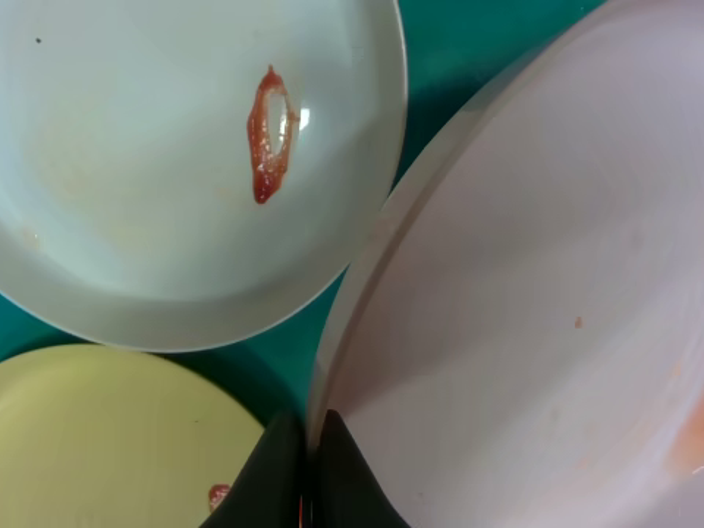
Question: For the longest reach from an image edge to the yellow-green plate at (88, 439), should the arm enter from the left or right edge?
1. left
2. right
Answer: 2

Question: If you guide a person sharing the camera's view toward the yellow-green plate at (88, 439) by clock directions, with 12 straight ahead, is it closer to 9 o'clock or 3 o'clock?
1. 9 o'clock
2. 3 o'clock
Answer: 1

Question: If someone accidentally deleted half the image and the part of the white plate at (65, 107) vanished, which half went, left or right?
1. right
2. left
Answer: 2

